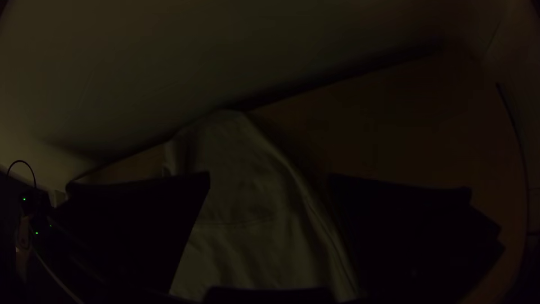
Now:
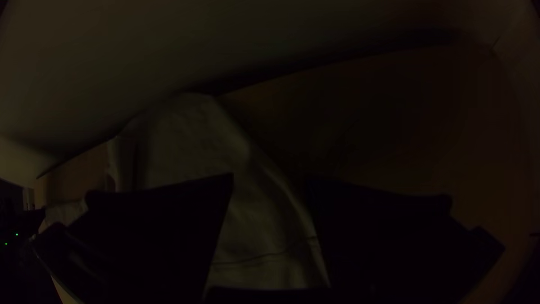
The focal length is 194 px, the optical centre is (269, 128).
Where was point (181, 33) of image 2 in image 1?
[221, 72]
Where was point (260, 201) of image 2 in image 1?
[273, 175]
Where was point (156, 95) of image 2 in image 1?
[200, 112]
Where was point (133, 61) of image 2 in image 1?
[187, 89]
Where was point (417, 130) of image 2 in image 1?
[378, 128]
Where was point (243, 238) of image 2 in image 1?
[262, 200]
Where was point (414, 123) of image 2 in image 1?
[377, 124]
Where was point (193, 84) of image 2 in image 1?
[228, 104]
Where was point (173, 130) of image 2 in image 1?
[216, 135]
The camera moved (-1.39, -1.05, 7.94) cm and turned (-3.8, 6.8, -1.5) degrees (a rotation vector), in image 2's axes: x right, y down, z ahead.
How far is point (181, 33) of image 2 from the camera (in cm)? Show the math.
Same point in image 1: (221, 72)
Lens distortion: too large to triangulate
Estimated depth ≈ 11.3 cm
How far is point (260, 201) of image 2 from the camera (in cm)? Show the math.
Same point in image 1: (273, 175)
Lens distortion: small
Without the rotation = (273, 175) rotated by (3.8, -6.8, 1.5) degrees = (249, 162)
Disparity in y = 162 - 201 = -39 px
Pixels from centre = 162 - 128 = 34 px
Depth = (focal length × move down - pixels from centre × move ahead) / disparity = (194 × (-1.05) - 34 × 7.94) / (-39) = (-203.7 - 269.96) / (-39) = -473.66 / (-39) = 12.1 cm
